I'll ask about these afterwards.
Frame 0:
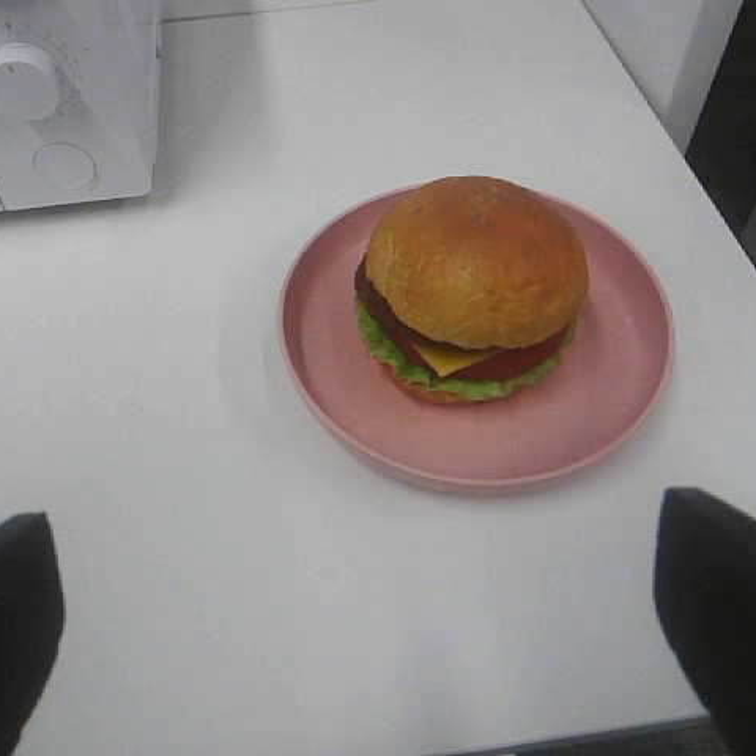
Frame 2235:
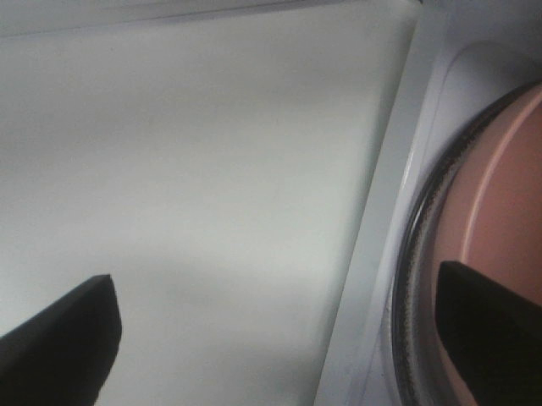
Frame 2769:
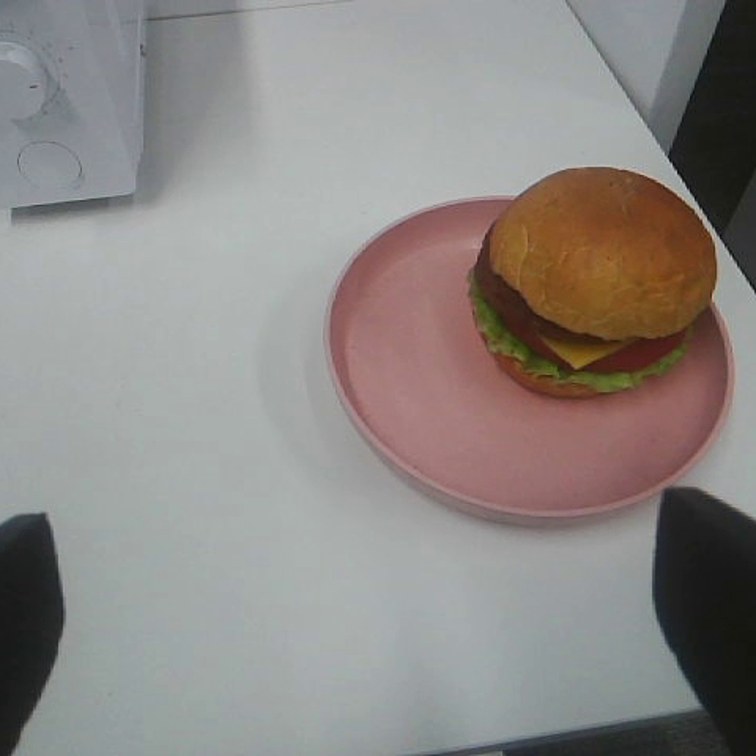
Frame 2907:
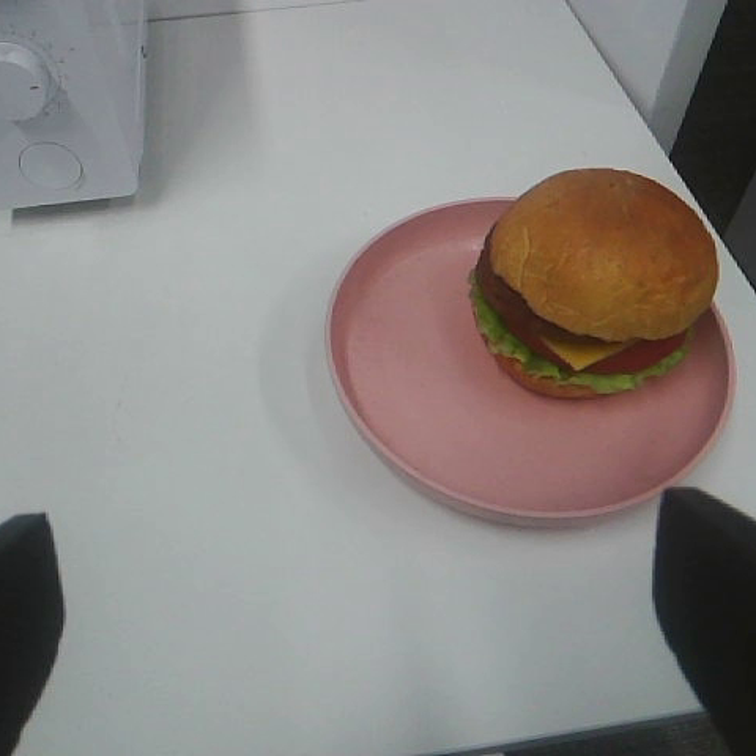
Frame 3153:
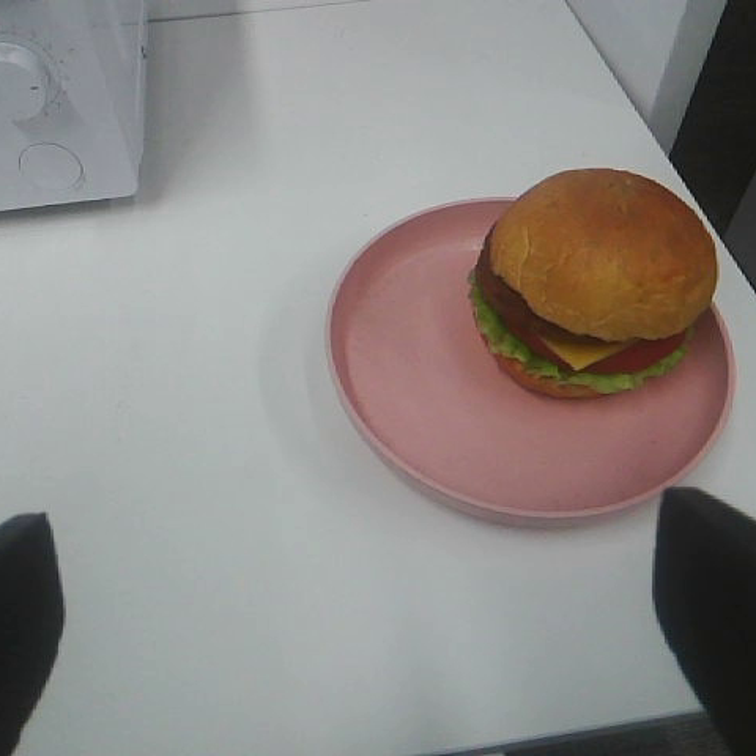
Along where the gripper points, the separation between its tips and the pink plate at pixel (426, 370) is 29 cm.
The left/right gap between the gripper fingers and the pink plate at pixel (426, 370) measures 5 cm to the right.
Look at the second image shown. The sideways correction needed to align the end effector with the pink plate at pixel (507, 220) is 12 cm to the right.
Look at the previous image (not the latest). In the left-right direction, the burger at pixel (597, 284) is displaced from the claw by 12 cm to the right.
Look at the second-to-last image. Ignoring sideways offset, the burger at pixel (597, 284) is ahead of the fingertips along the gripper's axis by 24 cm.
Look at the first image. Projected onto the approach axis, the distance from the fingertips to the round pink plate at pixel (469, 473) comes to 24 cm.
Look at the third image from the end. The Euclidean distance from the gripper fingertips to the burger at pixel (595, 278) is 27 cm.
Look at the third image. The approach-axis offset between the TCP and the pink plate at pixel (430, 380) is 28 cm.
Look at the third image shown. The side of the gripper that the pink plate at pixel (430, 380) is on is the right.
